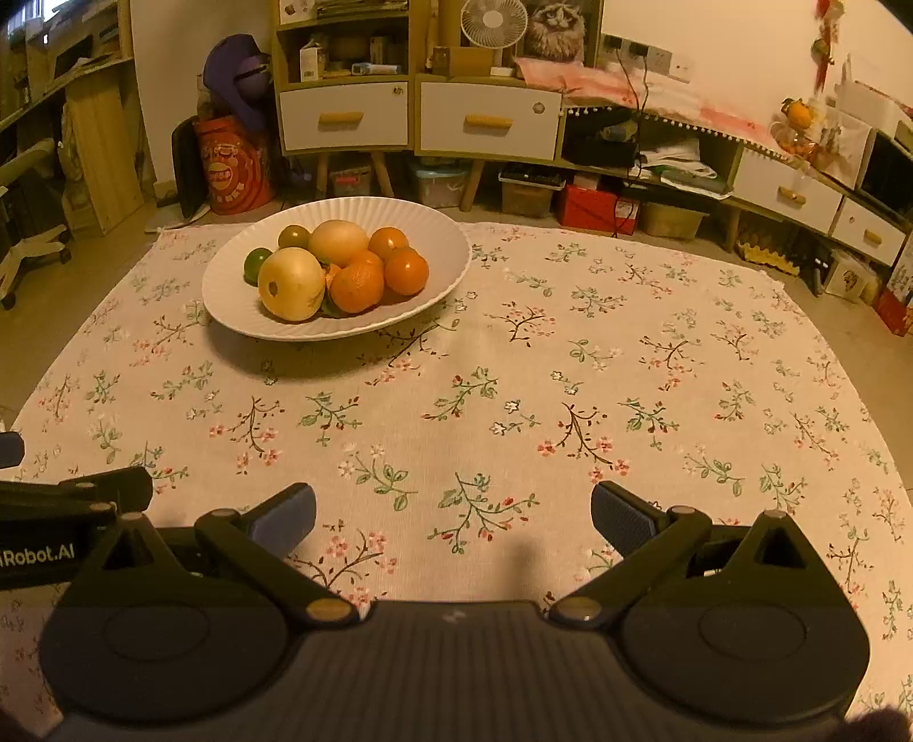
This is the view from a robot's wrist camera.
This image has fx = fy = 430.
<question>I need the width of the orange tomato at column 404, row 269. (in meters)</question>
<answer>0.032 m</answer>
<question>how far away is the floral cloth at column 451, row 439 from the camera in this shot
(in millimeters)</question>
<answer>241 mm</answer>
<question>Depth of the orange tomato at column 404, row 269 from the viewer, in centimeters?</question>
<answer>27.6 cm</answer>
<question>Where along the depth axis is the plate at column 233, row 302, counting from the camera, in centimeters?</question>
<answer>27.8 cm</answer>
